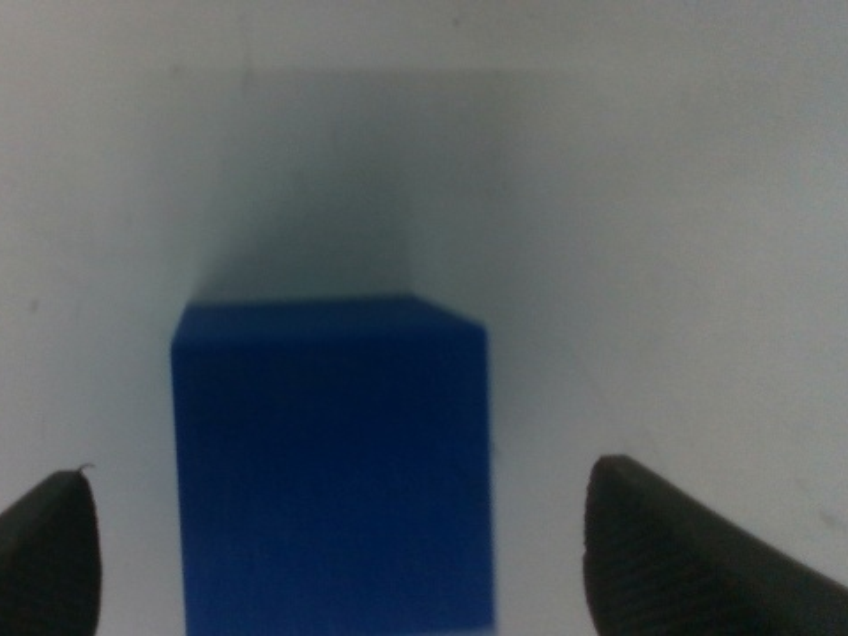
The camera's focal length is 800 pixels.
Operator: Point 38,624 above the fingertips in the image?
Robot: No
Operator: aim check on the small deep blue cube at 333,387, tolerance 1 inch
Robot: Yes
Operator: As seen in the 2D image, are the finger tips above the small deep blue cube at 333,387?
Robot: No
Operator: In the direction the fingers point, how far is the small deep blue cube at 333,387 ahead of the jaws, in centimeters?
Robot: Around 2.0 centimeters
